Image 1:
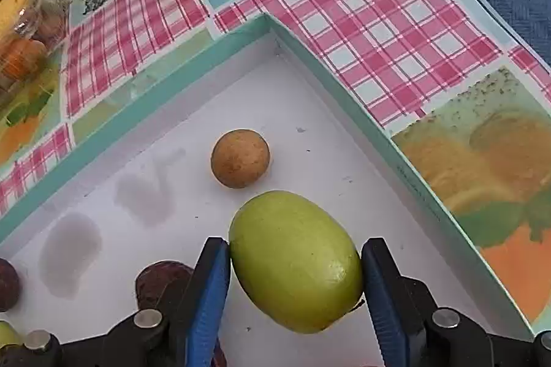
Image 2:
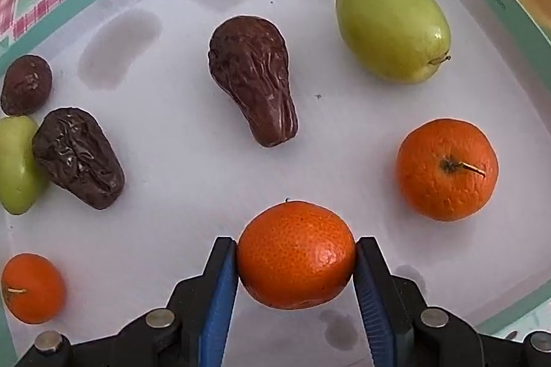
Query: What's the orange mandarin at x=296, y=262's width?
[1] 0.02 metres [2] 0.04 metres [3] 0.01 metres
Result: 2
